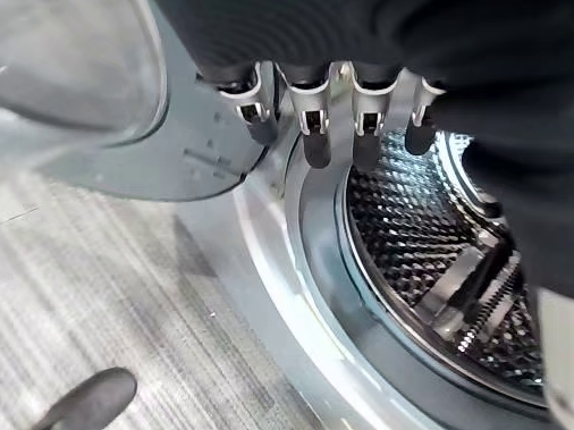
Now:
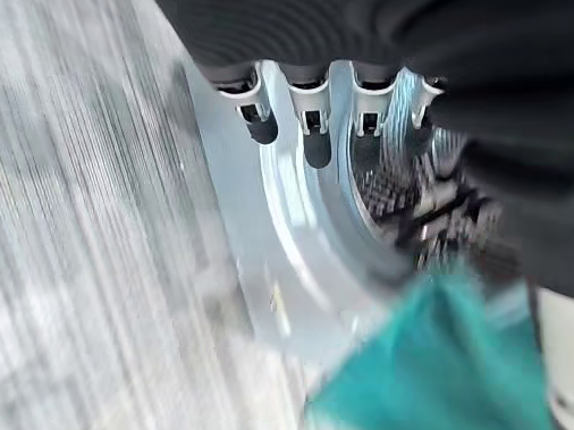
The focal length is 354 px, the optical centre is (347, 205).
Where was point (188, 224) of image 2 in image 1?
[238, 370]
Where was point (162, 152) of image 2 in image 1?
[189, 310]
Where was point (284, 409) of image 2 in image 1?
out of view
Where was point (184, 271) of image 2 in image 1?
[249, 422]
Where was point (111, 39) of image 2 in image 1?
[108, 227]
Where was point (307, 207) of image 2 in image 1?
[339, 344]
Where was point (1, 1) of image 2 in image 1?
out of view
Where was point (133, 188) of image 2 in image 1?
[172, 361]
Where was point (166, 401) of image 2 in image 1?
out of view
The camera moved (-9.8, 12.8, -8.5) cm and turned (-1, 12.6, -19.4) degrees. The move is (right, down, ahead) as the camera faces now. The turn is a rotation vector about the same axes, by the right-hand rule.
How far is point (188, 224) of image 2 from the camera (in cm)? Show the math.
Same point in image 1: (238, 370)
Lens distortion: small
Without the rotation = (238, 370) rotated by (1, -12.6, 19.4) degrees = (92, 317)
Disparity in x = 92 - 188 = -96 px
Pixels from centre = 92 - 347 = -255 px
Depth = (focal length × move right - pixels from centre × move ahead) / disparity = (354 × (-9.8) - (-255) × (-8.5)) / (-96) = (-3469.2 - 2167.5) / (-96) = -5636.7 / (-96) = 58.7 cm
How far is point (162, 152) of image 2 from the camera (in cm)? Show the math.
Same point in image 1: (189, 310)
Lens distortion: small
Without the rotation = (189, 310) rotated by (1, -12.6, 19.4) degrees = (55, 237)
Disparity in x = 55 - 162 = -107 px
Pixels from centre = 55 - 347 = -292 px
Depth = (focal length × move right - pixels from centre × move ahead) / disparity = (354 × (-9.8) - (-292) × (-8.5)) / (-107) = (-3469.2 - 2482) / (-107) = -5951.2 / (-107) = 55.6 cm
